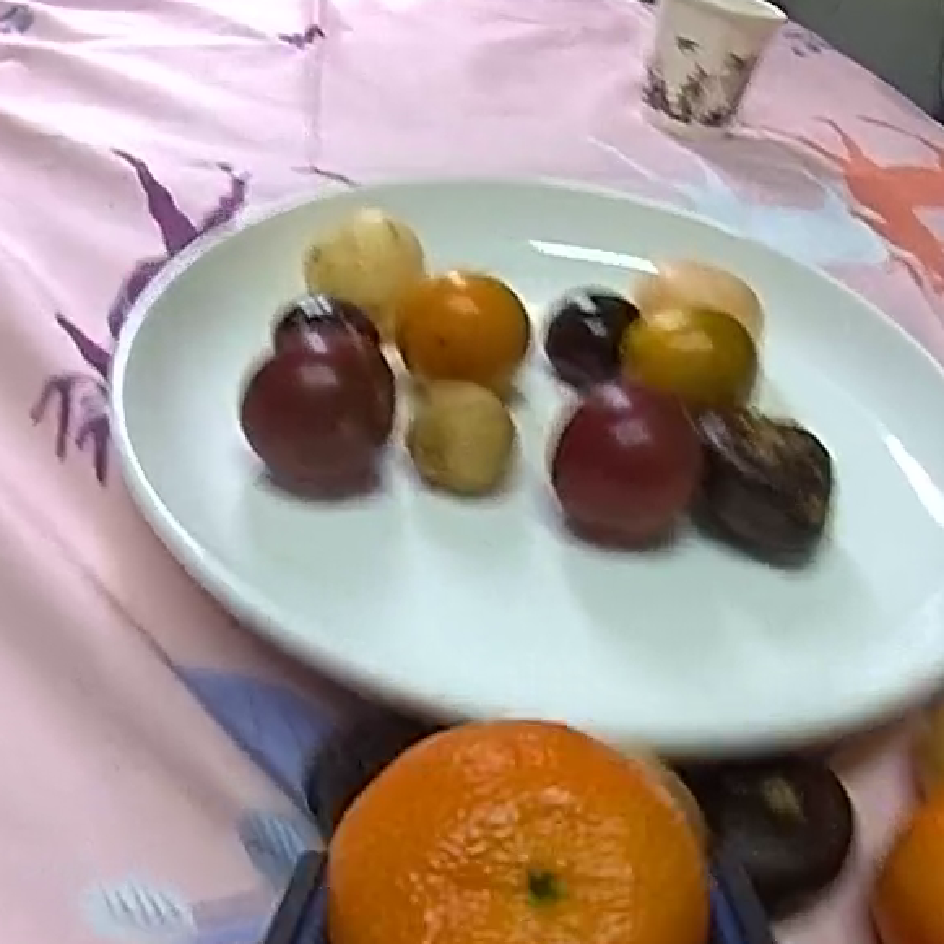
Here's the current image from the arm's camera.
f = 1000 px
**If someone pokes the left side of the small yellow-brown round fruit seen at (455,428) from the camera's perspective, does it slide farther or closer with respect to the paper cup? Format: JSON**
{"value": "closer"}

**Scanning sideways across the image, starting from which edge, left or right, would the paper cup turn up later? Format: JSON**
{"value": "left"}

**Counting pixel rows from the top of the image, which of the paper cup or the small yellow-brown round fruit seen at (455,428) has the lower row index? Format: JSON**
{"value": "the paper cup"}

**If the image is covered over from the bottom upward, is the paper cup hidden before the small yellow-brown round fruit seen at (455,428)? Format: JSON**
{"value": "no"}

